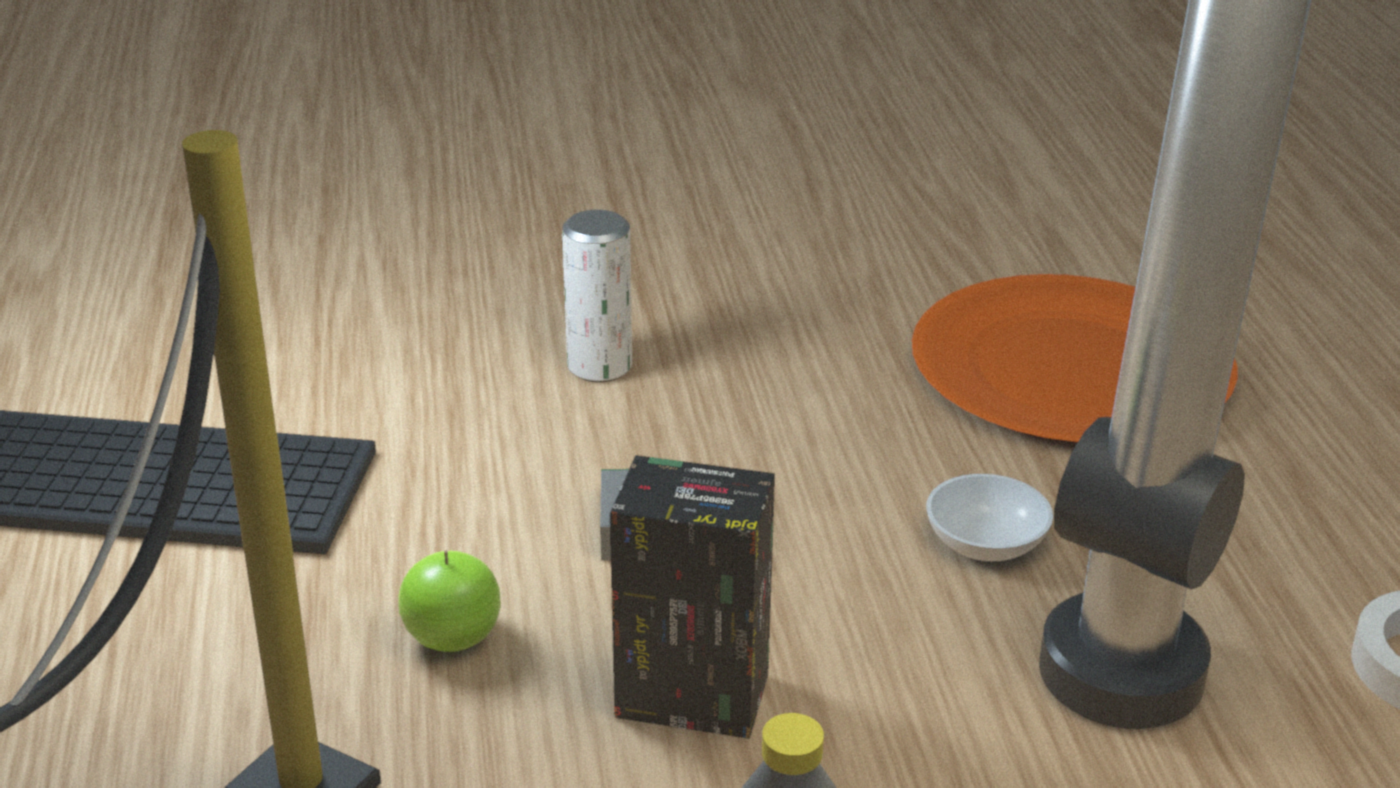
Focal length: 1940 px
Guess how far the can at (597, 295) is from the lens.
About 152 cm

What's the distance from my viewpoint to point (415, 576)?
About 126 cm

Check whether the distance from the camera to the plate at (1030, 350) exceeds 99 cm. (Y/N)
Y

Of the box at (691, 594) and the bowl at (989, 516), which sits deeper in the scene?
The bowl

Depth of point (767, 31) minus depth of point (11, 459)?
About 76 cm

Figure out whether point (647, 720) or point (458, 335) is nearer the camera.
Point (647, 720)

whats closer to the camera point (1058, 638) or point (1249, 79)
Point (1249, 79)

